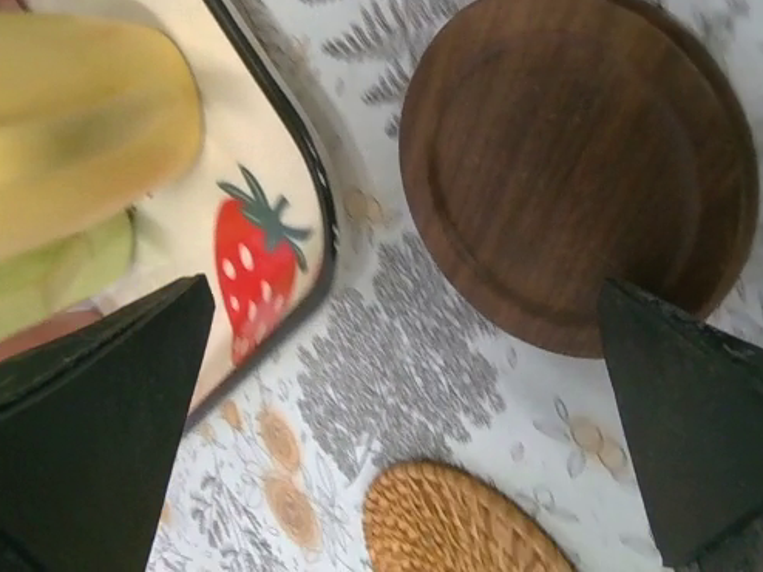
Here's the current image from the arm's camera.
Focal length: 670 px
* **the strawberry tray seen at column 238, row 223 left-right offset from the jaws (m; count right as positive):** -0.06
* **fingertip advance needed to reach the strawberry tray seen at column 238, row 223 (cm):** 8
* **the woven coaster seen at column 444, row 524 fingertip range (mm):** 117
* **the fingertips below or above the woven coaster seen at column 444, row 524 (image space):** above
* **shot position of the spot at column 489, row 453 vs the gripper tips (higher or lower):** lower
